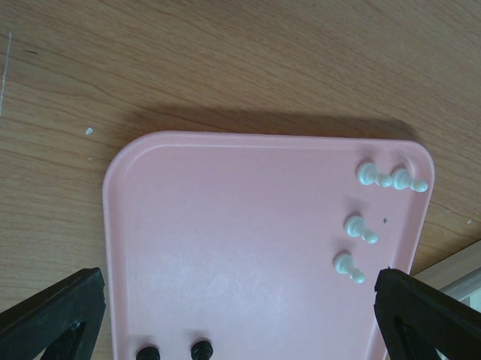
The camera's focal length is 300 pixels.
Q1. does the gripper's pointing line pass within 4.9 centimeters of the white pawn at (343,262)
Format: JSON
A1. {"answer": false}

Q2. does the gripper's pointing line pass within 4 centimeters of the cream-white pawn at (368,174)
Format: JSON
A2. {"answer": false}

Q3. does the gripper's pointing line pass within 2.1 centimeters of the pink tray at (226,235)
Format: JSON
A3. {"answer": false}

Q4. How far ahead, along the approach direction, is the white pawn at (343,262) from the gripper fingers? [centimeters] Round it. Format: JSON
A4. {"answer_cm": 10}

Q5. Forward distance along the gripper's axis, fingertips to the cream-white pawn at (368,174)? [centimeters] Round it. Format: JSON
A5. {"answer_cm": 11}

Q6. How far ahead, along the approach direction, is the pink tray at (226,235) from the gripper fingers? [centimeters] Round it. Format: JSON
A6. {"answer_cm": 9}

